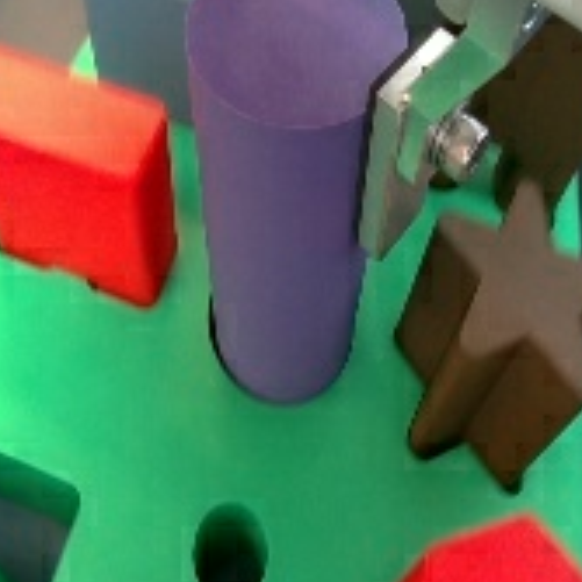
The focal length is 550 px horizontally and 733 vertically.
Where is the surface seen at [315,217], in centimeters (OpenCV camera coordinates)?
(0.6, -1.3, 13.2)

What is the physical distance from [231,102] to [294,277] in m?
0.043

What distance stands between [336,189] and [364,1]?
37 mm

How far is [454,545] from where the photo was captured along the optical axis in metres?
0.121

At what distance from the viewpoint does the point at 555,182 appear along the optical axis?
21.0 centimetres

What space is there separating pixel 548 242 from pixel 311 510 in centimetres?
9.3

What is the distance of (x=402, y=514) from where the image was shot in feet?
0.569

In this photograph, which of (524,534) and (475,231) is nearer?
(524,534)

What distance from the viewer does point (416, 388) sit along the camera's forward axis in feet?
0.630

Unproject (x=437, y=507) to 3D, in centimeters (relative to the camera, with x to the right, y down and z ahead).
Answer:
(4.6, 5.1, 17.6)

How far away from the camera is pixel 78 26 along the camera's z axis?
0.326m

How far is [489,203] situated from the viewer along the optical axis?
23.0 cm

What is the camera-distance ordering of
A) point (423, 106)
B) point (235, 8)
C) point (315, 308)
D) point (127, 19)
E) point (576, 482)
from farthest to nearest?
point (127, 19) > point (576, 482) > point (315, 308) > point (235, 8) > point (423, 106)

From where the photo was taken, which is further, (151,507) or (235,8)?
(151,507)

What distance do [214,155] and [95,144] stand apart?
0.158ft

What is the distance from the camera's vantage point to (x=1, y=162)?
0.164 metres

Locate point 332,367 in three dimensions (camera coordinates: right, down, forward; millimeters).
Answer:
(14, 19, 184)

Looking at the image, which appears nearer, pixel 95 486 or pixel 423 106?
pixel 423 106

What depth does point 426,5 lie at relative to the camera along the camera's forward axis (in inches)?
11.04

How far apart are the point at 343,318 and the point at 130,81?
4.86 inches

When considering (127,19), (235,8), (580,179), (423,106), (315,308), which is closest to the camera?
(423,106)

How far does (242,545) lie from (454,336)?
94mm

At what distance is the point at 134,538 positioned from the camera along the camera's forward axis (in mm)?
162
